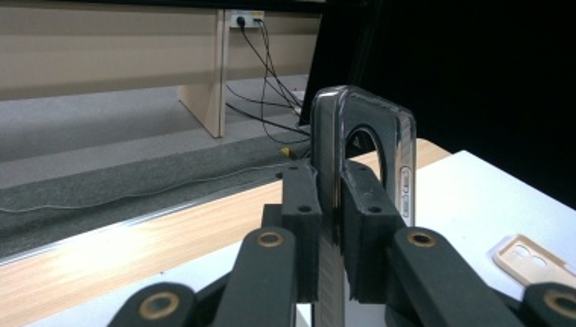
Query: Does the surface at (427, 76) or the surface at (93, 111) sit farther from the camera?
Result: surface at (93, 111)
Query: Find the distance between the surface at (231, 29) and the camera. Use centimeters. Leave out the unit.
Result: 151
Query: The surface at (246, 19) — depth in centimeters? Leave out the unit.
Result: 149
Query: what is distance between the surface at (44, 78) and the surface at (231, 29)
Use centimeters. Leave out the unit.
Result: 77
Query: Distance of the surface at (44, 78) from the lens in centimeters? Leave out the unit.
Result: 129
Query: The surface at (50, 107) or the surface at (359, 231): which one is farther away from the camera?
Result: surface at (50, 107)
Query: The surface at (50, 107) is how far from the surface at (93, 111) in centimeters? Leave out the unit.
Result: 24
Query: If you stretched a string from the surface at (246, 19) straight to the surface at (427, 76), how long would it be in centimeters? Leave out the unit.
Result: 83
